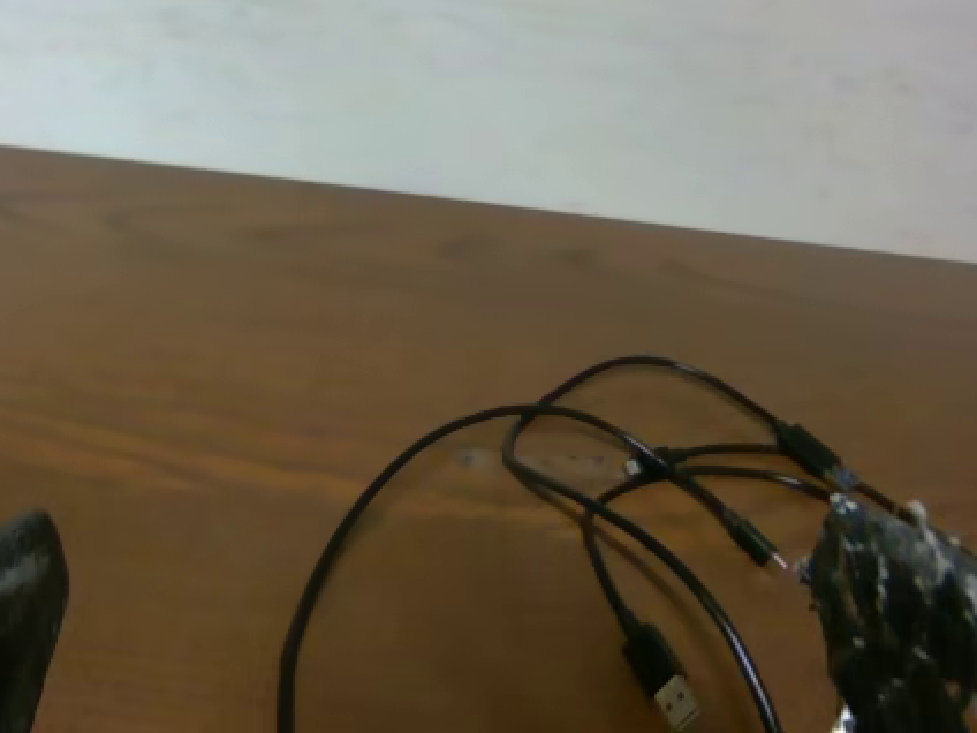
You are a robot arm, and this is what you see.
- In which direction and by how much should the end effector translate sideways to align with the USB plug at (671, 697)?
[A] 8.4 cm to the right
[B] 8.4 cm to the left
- A
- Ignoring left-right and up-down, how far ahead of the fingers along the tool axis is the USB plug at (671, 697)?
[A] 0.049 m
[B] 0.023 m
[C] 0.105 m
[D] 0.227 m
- C
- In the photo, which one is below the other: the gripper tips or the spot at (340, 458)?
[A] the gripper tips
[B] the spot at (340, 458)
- A
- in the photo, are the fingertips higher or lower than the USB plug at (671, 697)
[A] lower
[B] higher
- B
